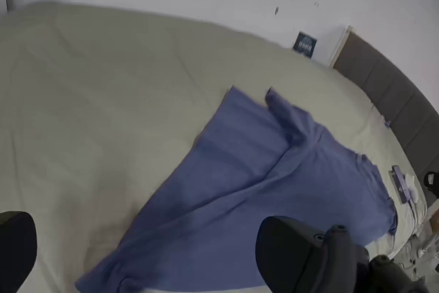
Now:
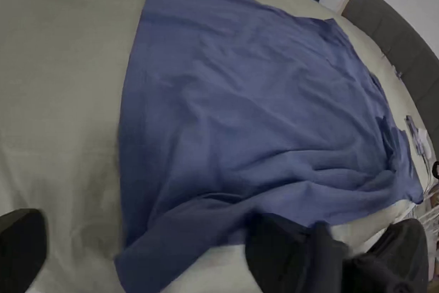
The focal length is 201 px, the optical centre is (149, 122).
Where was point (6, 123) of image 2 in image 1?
[36, 216]
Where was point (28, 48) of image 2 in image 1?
[46, 149]
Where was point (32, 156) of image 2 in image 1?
[58, 244]
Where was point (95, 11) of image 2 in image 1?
[100, 113]
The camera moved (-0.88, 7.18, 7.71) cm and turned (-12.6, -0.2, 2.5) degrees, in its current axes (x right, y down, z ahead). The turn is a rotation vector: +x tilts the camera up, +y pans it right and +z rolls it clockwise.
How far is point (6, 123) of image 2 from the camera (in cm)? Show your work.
Same point in image 1: (36, 216)
Lens distortion: too large to triangulate
Depth by eye ~ 14.7 cm
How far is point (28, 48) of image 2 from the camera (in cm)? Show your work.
Same point in image 1: (46, 149)
Lens distortion: too large to triangulate
Depth by eye ~ 20.0 cm
